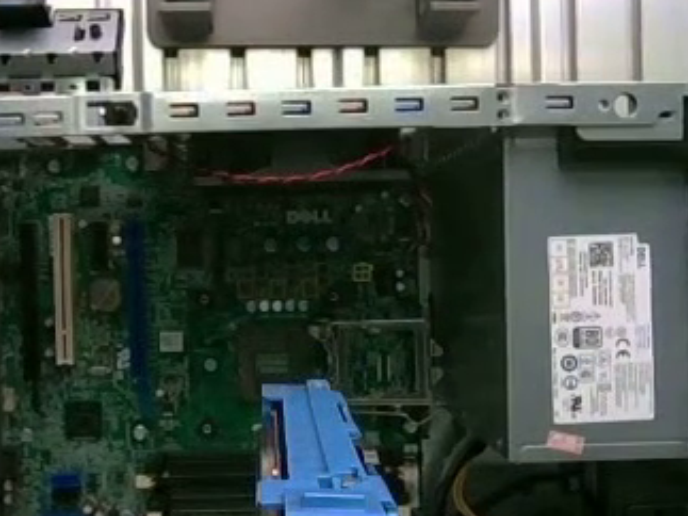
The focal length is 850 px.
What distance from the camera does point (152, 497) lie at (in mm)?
473

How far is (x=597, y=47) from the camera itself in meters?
0.521

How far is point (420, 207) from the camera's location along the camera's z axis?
0.490 m

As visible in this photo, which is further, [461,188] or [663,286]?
[461,188]

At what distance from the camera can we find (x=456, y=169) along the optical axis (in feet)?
1.414

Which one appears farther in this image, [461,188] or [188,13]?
[188,13]

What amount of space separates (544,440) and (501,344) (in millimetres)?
43

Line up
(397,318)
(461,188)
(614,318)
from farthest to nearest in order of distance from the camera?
(397,318) > (461,188) > (614,318)

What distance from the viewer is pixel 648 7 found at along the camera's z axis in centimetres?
52.4

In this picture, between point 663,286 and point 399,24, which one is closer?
point 663,286

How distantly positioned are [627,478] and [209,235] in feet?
0.881

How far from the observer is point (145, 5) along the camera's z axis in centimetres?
49.2

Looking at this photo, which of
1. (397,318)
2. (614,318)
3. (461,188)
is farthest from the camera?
(397,318)

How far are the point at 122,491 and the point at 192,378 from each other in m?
0.077

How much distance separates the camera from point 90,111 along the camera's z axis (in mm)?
321

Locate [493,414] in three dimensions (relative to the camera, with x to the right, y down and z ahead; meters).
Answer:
(0.064, 0.068, 0.375)

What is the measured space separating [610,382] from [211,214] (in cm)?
23.3

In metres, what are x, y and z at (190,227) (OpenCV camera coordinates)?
(-0.088, -0.018, 0.477)

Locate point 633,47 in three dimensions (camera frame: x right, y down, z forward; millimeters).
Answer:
(172, -126, 523)

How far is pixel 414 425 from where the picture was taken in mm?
492

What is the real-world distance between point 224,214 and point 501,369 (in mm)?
191

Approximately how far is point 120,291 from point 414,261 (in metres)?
0.168

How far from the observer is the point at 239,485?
1.566ft
